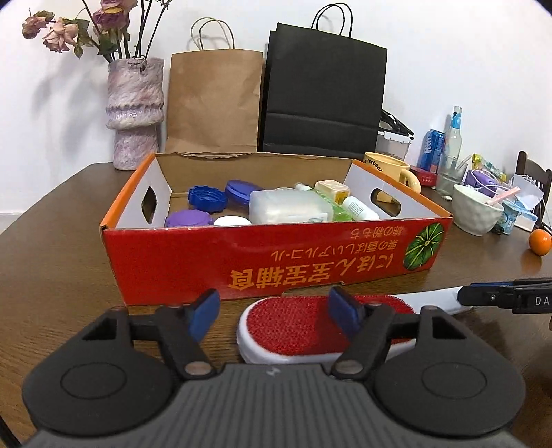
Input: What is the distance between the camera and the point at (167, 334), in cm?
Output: 7.7 centimetres
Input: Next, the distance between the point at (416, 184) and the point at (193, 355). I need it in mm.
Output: 447 millimetres
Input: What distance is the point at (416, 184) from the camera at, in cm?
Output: 40.0 centimetres
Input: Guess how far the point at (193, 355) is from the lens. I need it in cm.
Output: 6.5 centimetres
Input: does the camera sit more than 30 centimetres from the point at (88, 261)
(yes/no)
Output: no
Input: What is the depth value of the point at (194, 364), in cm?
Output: 6.1 centimetres
